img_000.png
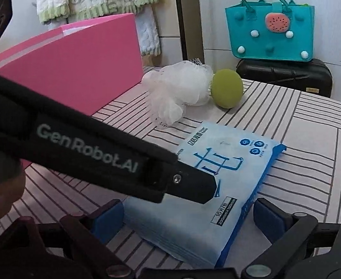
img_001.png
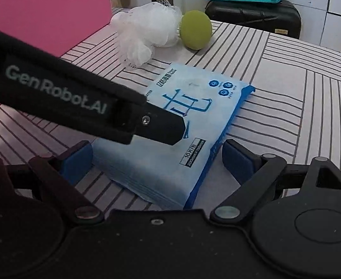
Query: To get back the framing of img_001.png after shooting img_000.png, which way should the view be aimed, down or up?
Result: down
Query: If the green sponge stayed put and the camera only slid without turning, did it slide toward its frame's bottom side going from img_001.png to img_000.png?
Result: no
